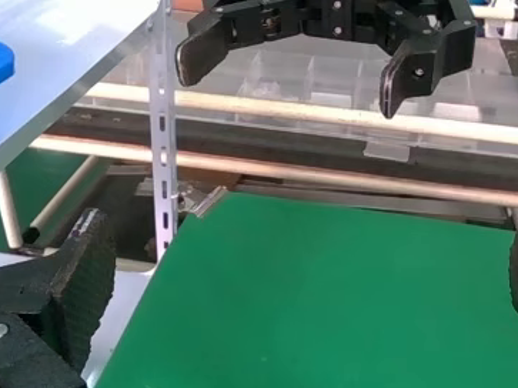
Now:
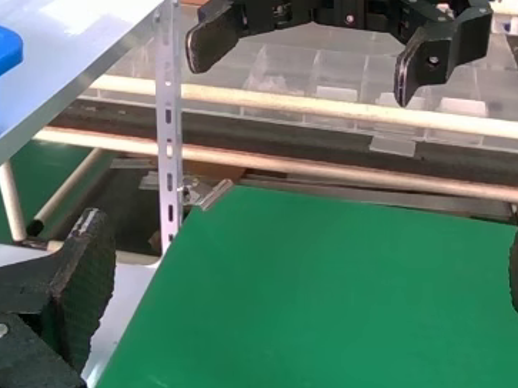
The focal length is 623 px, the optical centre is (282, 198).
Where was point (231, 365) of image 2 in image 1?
[226, 373]
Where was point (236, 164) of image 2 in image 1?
[231, 171]
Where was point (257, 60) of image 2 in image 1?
[251, 67]
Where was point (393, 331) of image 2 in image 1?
[387, 337]
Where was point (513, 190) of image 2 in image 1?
[507, 194]
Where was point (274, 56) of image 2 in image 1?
[269, 62]
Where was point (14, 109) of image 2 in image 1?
[7, 120]
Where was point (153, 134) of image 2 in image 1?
[147, 142]
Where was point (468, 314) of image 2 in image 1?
[462, 319]
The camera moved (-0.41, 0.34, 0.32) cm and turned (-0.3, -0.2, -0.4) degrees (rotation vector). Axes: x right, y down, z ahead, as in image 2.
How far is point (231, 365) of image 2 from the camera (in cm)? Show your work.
In image 1: (226, 373)
Lens distortion: small
Corrected for the turn = (226, 373) rotated by (0.3, 0.2, 0.4) degrees = (227, 369)
Shift in x = 227 - 231 = -4 px, too small to triangulate
Depth ≈ 58.6 cm
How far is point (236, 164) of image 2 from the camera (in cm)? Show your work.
In image 1: (231, 171)
Lens distortion: small
Corrected for the turn = (231, 171) rotated by (0.3, 0.2, 0.4) degrees = (233, 167)
Shift in x = 233 - 236 = -3 px, too small to triangulate
Depth ≈ 102.7 cm
